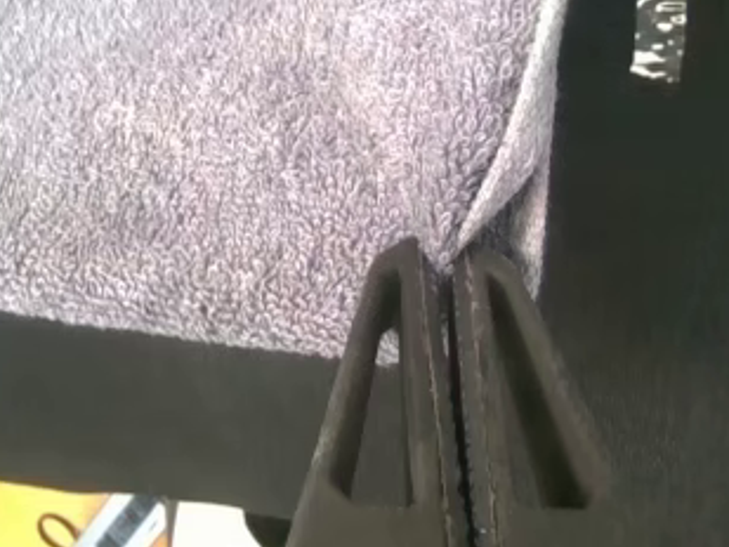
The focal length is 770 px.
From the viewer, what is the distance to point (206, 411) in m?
0.293

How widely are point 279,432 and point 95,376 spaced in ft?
0.262

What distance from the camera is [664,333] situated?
0.783 ft

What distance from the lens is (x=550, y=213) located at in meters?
0.242

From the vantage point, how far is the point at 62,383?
31.2 centimetres

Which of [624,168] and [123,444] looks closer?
[624,168]

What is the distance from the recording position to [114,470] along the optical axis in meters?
0.313

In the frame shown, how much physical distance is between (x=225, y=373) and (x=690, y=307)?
164mm

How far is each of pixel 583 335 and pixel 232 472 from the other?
14.4 centimetres

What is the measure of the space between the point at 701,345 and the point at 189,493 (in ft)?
0.652

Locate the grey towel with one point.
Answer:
[100,57]

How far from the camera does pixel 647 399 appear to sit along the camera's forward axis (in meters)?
0.244

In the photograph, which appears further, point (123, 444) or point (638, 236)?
point (123, 444)

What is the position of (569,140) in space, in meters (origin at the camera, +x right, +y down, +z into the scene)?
(0.063, -0.041, 0.236)

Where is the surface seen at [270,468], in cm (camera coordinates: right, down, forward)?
(-3.6, 7.5, 29.2)

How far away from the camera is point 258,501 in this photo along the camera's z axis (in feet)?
0.976

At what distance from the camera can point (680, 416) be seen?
0.242m
